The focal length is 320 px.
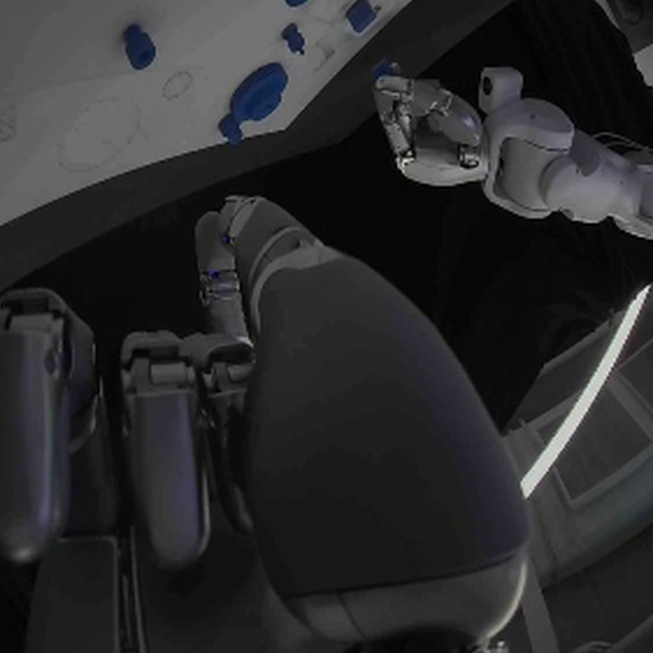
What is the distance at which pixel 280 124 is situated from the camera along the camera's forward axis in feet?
1.299

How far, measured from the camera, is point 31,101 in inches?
3.67

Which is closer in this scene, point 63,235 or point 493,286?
point 63,235

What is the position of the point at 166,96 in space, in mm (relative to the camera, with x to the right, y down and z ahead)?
(-114, -133, 181)

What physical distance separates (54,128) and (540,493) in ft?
8.582

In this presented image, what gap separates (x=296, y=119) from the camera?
430mm

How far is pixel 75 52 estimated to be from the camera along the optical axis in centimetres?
8.4

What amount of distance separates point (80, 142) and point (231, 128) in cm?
15.8

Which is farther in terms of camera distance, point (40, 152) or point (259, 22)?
point (259, 22)

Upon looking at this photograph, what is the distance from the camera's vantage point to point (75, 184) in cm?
18.0

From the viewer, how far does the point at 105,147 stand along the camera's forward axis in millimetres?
175

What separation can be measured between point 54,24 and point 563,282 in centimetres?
151.7

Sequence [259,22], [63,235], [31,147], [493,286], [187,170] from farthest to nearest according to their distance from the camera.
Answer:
[493,286] → [187,170] → [63,235] → [259,22] → [31,147]

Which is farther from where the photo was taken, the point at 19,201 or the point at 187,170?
the point at 187,170

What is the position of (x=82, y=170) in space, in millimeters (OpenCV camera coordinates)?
(-180, -92, 174)

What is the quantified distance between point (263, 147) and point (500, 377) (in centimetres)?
108.9

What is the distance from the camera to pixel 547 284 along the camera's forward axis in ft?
3.592

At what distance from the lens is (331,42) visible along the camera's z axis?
0.272 m

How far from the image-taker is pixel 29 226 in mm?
171

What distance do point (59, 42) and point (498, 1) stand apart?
706 mm

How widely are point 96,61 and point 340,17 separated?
0.214 meters

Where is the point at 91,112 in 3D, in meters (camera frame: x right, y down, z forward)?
(-0.141, -0.104, 0.137)

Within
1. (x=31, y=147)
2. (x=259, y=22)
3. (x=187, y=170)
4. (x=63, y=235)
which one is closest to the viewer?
(x=31, y=147)
